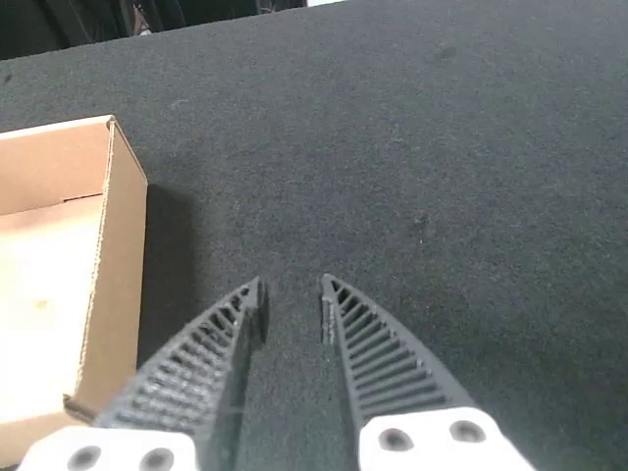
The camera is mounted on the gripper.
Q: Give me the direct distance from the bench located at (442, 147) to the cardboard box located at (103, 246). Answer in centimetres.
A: approx 19.7 cm
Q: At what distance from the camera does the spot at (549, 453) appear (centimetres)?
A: Its depth is about 17.3 cm.
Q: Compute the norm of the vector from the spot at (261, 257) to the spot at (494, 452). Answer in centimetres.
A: Straight line: 17.5 cm.
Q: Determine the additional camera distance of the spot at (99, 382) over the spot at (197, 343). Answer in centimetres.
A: Roughly 6.3 cm.
